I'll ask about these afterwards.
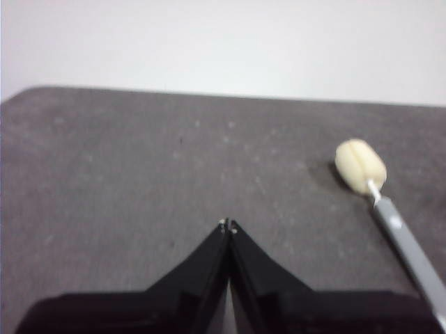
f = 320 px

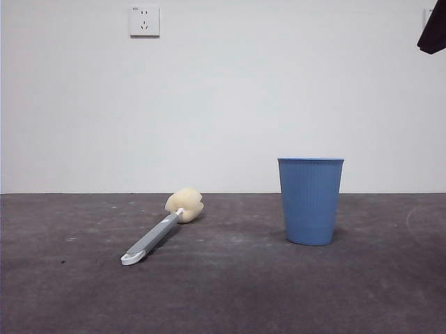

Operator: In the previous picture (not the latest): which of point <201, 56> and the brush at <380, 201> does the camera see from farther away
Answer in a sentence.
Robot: Point <201, 56> is the more distant one.
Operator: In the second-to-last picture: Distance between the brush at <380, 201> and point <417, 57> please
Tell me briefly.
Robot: 55.9 centimeters or so.
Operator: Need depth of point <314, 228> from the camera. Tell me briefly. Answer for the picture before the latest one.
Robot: 34.2 centimeters from the camera.
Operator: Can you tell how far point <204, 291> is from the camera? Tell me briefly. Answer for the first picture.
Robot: Close to 8.0 centimeters.
